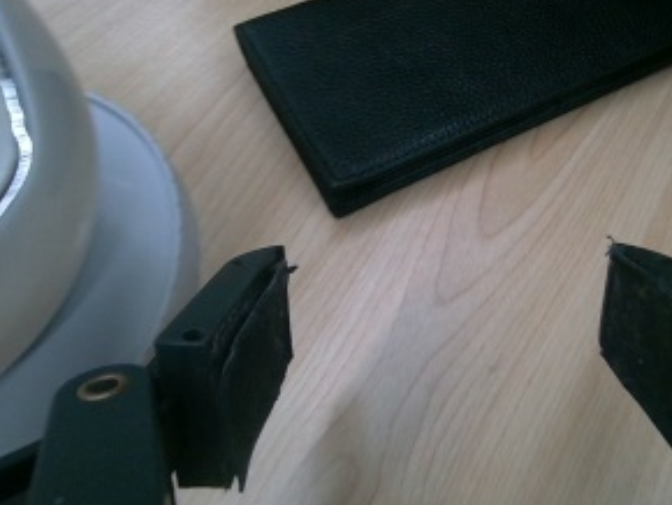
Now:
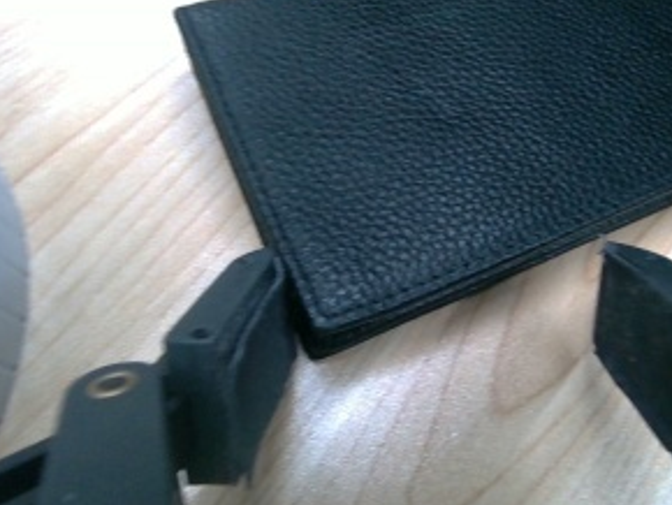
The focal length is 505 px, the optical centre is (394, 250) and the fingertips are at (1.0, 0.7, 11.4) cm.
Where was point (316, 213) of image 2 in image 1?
[328, 131]
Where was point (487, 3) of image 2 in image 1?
out of view
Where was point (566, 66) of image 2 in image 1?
[481, 30]
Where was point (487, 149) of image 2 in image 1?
[429, 86]
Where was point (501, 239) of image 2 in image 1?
[438, 135]
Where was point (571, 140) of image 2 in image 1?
[483, 76]
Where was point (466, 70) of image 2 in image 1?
[416, 41]
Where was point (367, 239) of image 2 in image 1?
[358, 142]
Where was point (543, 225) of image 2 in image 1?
[464, 126]
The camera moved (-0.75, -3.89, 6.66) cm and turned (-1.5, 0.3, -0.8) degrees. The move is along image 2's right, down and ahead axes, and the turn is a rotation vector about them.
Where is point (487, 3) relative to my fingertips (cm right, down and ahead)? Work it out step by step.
Same point in image 1: out of view, so can't triangulate
Estimated depth ≈ 15.9 cm
Right of the camera = (x - centre x) · depth / focal length = (487 - 394) · 15.9 / 505 = 2.9 cm
Down from the camera = (y - centre y) · depth / focal length = (3 - 250) · 15.9 / 505 = -7.8 cm
Offset = (right, down, depth) - fingertips = (2.9, -7.8, 15.9) - (1.0, 0.7, 11.4) = (1.9, -8.5, 4.5) cm
Would the fingertips close on that exact spot? no
